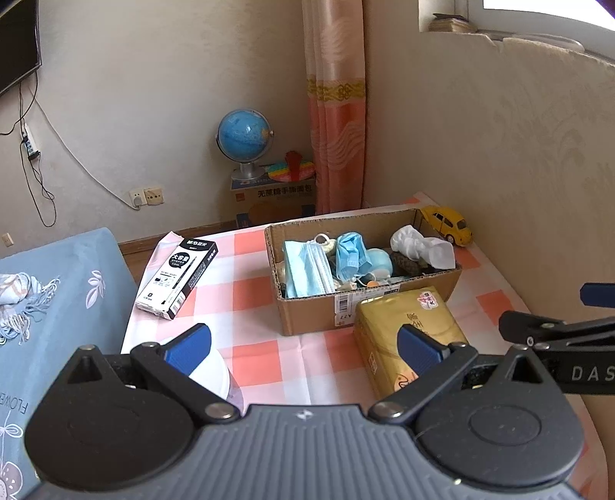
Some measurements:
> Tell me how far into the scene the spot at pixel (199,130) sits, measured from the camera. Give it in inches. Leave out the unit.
43
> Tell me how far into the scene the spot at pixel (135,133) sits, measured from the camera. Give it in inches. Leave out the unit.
40
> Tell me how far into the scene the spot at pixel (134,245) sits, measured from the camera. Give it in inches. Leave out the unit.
53
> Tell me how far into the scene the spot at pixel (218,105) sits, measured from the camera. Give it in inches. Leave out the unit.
41
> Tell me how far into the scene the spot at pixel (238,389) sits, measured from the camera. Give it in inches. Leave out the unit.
11
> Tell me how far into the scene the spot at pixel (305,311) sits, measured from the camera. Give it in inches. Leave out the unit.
12
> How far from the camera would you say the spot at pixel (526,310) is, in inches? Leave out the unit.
13
